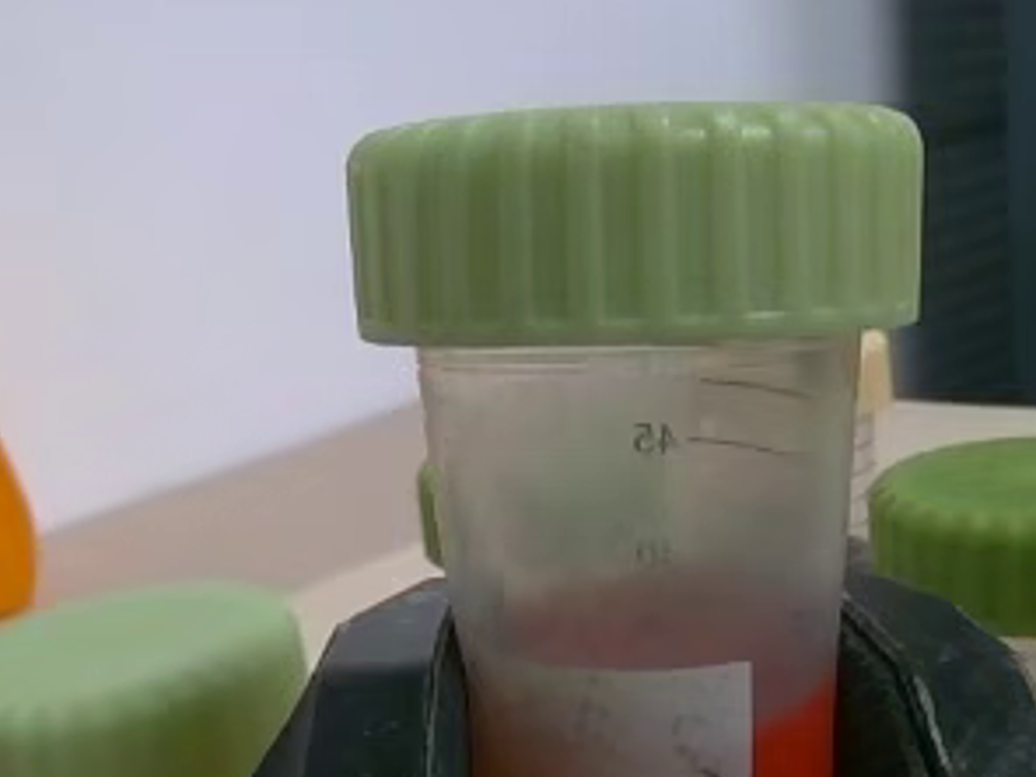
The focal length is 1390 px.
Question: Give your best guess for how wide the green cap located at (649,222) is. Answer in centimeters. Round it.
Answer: 1 cm.

